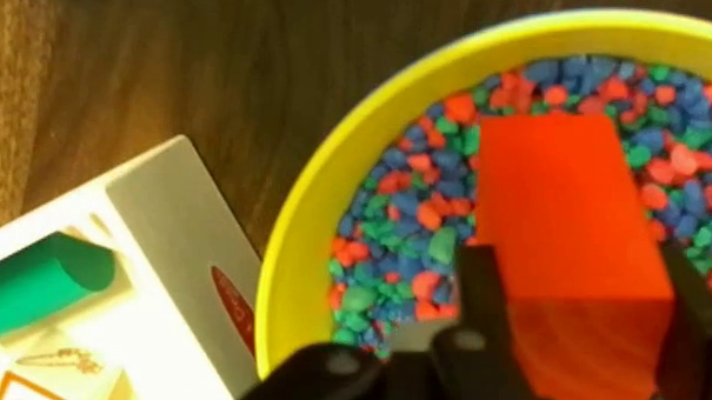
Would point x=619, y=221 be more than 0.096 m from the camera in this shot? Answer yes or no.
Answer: yes
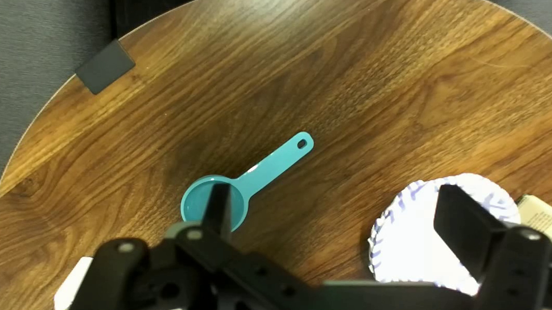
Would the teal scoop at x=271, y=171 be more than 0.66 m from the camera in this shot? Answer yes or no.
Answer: no
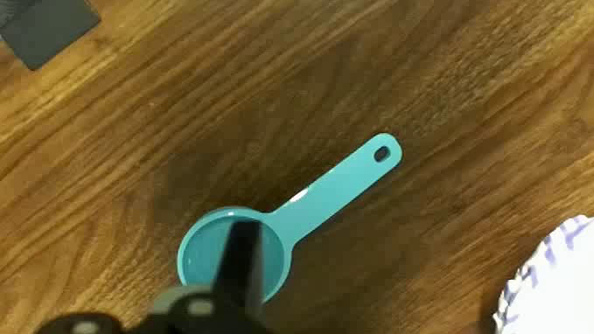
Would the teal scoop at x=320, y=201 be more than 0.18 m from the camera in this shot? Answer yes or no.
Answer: yes
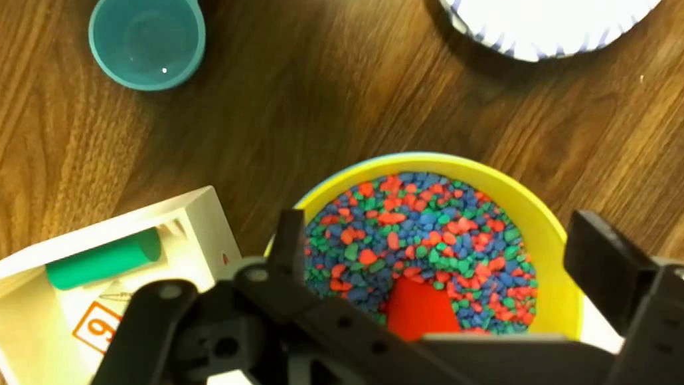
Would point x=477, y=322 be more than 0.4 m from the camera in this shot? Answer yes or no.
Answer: no
